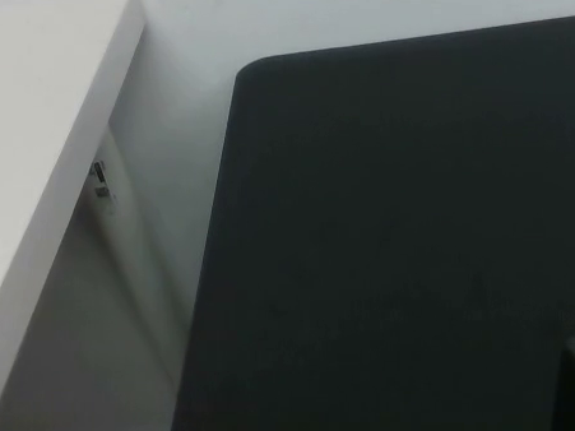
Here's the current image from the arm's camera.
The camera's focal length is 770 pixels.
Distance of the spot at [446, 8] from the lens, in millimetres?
646 mm
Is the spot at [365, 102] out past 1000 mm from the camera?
no
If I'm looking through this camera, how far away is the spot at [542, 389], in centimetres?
37.1 cm
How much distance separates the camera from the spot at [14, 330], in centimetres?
41.7 cm
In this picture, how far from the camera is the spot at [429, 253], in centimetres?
45.3 cm
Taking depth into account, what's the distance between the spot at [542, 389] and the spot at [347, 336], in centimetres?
10.3 cm
